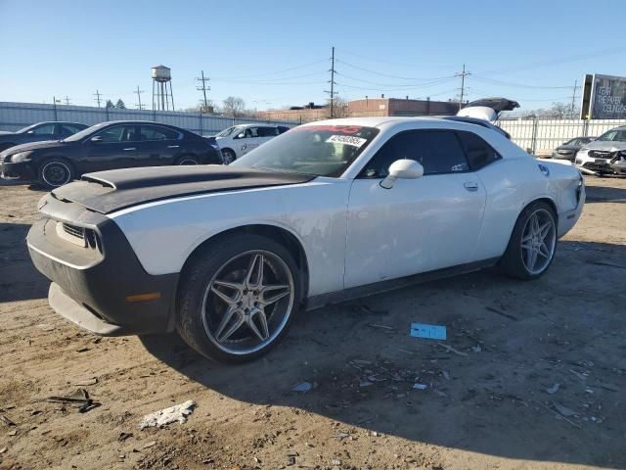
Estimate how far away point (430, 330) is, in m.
3.727
